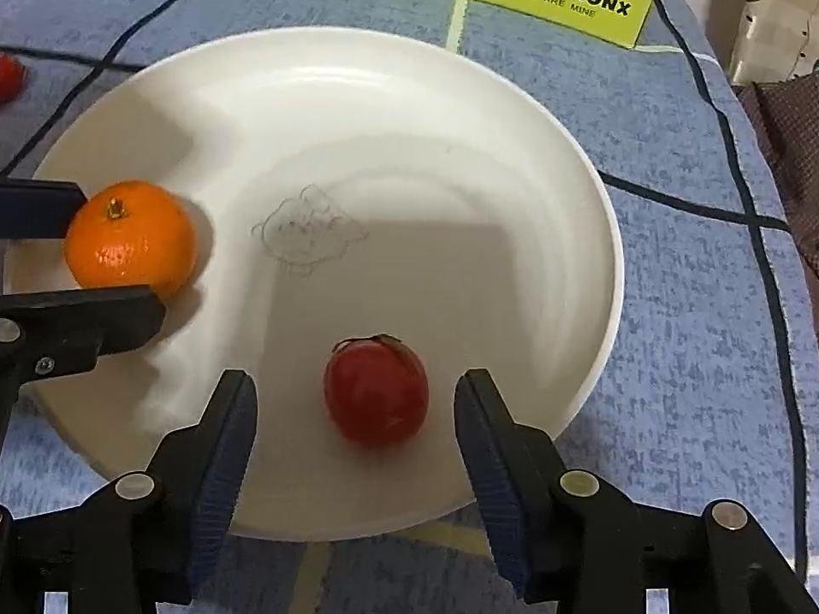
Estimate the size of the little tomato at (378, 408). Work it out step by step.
Actual size ≈ 2.8 cm
Opposite edges: (368, 337), (384, 450)
Apparent size = √((384 − 368)² + (450 − 337)²) = 114 px
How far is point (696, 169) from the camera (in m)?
0.218
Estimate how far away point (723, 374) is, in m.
0.150
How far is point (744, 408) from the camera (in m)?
0.141
